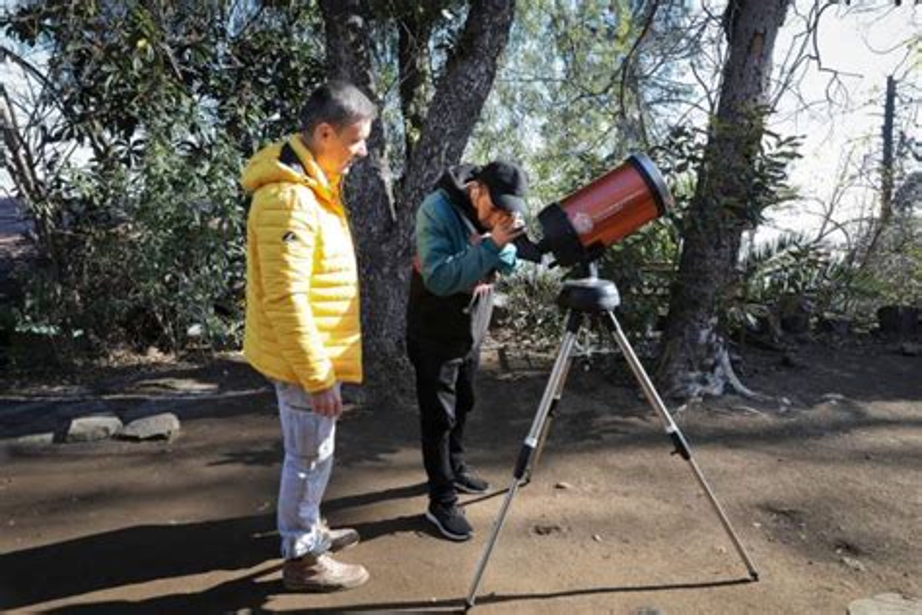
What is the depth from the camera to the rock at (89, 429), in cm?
480.5
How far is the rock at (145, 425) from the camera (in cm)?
481.2
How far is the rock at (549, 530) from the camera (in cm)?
360.7
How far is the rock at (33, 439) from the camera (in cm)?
473.8
